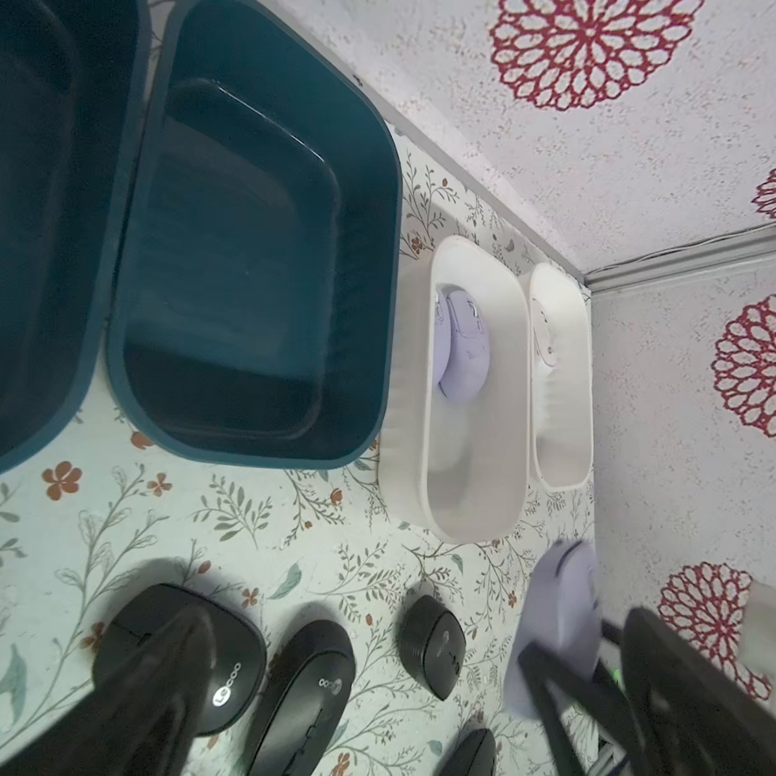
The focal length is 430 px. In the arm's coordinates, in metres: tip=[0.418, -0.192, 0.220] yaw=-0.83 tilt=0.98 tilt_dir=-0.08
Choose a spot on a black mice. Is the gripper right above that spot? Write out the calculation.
Black mice: pixel (152, 607)
Where the gripper would land: (130, 520)
Offset right in the picture ≈ 0.010 m
Offset up in the picture ≈ -0.043 m
Picture right, in the arm's axes = (cos(yaw), sin(yaw)) = (cos(-0.83), sin(-0.83)) = (0.675, -0.738)
Picture up, in the arm's axes = (-sin(yaw), cos(yaw)) = (0.738, 0.675)
Move = offset right · picture right + offset up · picture up = 0.010 · (0.675, -0.738) + (-0.043) · (0.738, 0.675) = (-0.025, -0.036) m
Goal = tip + move = (0.418, -0.192) + (-0.025, -0.036) = (0.393, -0.228) m
Length of the move = √((-0.025)² + (-0.036)²) = 0.044 m
Lined up (within 0.02 m)? 0.044 ≥ 0.02, so no
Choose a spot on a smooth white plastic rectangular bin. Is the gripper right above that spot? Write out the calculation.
Smooth white plastic rectangular bin: pixel (454, 451)
Where the gripper would land: (130, 520)
Offset right in the picture ≈ 0.286 m
Offset up in the picture ≈ 0.033 m
Picture right, in the arm's axes = (cos(yaw), sin(yaw)) = (cos(-0.83), sin(-0.83)) = (0.675, -0.738)
Picture up, in the arm's axes = (-sin(yaw), cos(yaw)) = (0.738, 0.675)
Move = offset right · picture right + offset up · picture up = 0.286 · (0.675, -0.738) + 0.033 · (0.738, 0.675) = (0.217, -0.189) m
Goal = tip + move = (0.418, -0.192) + (0.217, -0.189) = (0.635, -0.381) m
Length of the move = √(0.217² + (-0.189)²) = 0.288 m
Lined up (within 0.02 m)? 0.288 ≥ 0.02, so no
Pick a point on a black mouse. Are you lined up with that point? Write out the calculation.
Black mouse: pixel (429, 639)
Where the gripper would land: (130, 520)
Offset right in the picture ≈ 0.220 m
Offset up in the picture ≈ -0.115 m
Picture right, in the arm's axes = (cos(yaw), sin(yaw)) = (cos(-0.83), sin(-0.83)) = (0.675, -0.738)
Picture up, in the arm's axes = (-sin(yaw), cos(yaw)) = (0.738, 0.675)
Move = offset right · picture right + offset up · picture up = 0.220 · (0.675, -0.738) + (-0.115) · (0.738, 0.675) = (0.064, -0.240) m
Goal = tip + move = (0.418, -0.192) + (0.064, -0.240) = (0.482, -0.432) m
Length of the move = √(0.064² + (-0.240)²) = 0.248 m
Lined up (within 0.02 m)? 0.248 ≥ 0.02, so no
